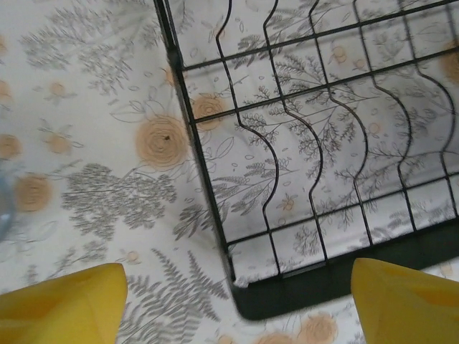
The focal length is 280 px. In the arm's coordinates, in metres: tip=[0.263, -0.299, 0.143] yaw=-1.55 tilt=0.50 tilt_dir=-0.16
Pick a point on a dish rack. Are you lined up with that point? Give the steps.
Dish rack: at (289, 297)
Where the gripper would land: (220, 222)
Gap right in the picture ~ 0.039 m
Gap up in the picture ~ -0.039 m
Picture right, in the arm's axes = (cos(yaw), sin(yaw)) = (cos(-1.55), sin(-1.55)) = (0.021, -1.000)
Picture up, in the arm's axes = (-sin(yaw), cos(yaw)) = (1.000, 0.021)
Move = gap right * picture right + gap up * picture up = 0.039 * (0.021, -1.000) + (-0.039) * (1.000, 0.021) = (-0.038, -0.040) m
Target = tip + move = (0.263, -0.299) + (-0.038, -0.040) = (0.225, -0.339) m
Length of the move = sqrt((-0.038)**2 + (-0.040)**2) = 0.055 m
Lined up (within 0.02 m)? 0.055 >= 0.02, so no
